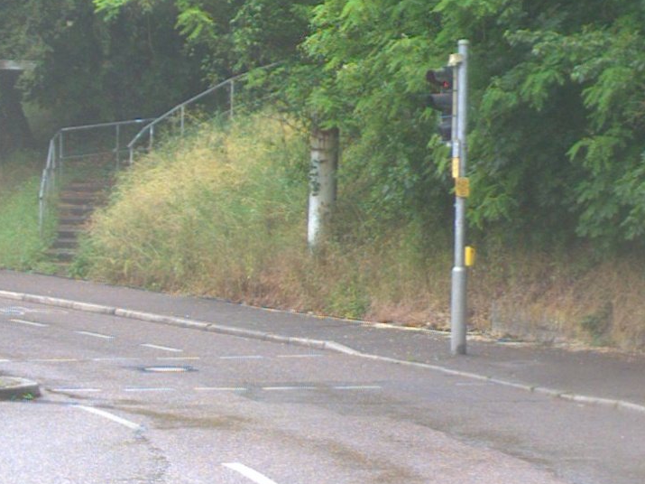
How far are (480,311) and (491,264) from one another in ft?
1.69

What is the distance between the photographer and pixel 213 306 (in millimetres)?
39490

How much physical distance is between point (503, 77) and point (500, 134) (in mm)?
1237

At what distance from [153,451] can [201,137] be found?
26484 mm

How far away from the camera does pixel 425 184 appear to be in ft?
120

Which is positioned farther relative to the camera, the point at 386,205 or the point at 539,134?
the point at 386,205

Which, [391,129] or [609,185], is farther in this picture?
[391,129]

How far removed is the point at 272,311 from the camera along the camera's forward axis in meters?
39.0

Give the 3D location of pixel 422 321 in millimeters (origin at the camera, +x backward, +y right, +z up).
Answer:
(-37056, 1202, -945)

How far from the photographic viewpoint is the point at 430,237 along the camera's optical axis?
3834 cm

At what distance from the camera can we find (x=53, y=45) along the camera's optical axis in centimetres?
5111

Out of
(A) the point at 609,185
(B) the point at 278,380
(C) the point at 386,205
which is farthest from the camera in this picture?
(C) the point at 386,205

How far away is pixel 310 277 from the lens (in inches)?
1610

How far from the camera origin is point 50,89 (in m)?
56.8

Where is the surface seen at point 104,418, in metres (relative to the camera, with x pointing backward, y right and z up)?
(-24.31, -1.72, -1.38)

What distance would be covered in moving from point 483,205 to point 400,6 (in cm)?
554

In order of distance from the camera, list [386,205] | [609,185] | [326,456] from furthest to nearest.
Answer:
1. [386,205]
2. [609,185]
3. [326,456]

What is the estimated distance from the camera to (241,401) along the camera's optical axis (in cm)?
2701

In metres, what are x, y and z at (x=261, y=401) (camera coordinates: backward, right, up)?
(-27.21, -0.54, -1.39)

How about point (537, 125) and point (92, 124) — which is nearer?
point (537, 125)

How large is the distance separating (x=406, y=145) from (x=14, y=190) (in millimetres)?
11533

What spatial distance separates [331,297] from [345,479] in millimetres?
20613

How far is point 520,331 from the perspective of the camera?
35568 mm
